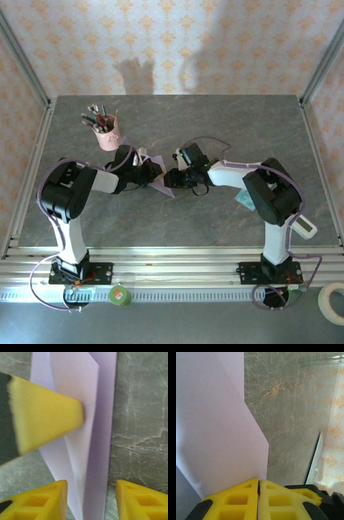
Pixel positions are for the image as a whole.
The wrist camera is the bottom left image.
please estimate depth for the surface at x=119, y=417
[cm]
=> Looks like 9.3 cm.
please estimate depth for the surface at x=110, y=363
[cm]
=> Looks like 9.6 cm.
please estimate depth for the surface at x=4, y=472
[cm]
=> Looks like 19.7 cm.
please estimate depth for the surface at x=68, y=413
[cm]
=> Looks like 7.6 cm.
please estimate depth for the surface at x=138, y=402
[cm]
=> Looks like 8.5 cm.
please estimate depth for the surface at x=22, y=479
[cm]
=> Looks like 17.0 cm.
